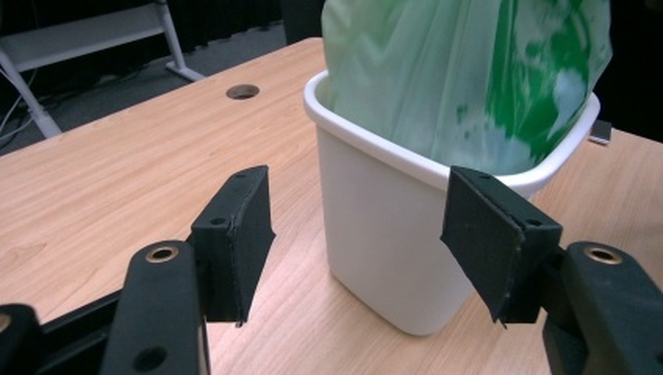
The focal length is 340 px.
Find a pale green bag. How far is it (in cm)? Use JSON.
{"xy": [463, 75], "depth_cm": 14.6}
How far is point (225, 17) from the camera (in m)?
2.274
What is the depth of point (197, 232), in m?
0.072
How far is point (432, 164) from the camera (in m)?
0.138
